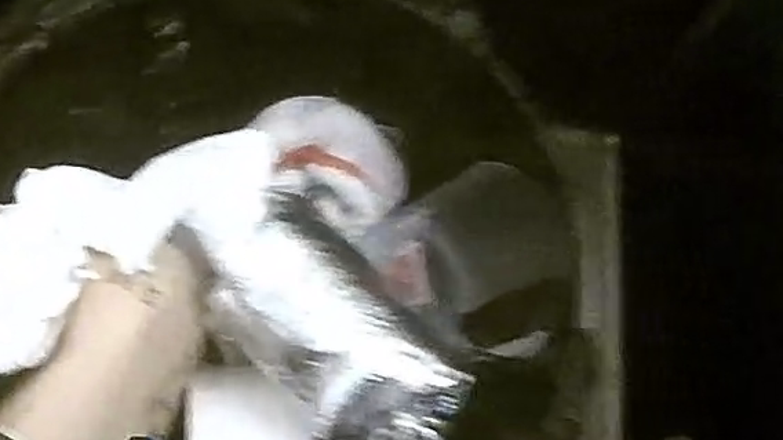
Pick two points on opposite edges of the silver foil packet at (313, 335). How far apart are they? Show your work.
Physical size ≈ 4.7 cm
Edge pixels: (272, 376), (376, 276)
Apparent size = √((376 - 272)² + (376 - 276)²) = 144 px
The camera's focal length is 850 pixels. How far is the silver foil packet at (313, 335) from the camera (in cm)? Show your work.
Distance = focal length × physical size / apparent size = 850 × 4.7 / 144 = 27.7 cm
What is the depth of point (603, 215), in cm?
44.3
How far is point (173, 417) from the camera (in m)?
0.30
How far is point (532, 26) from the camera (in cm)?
38.4
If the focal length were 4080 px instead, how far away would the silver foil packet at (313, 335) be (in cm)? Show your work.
Distance = focal length × physical size / apparent size = 4080 × 4.7 / 144 = 133.2 cm
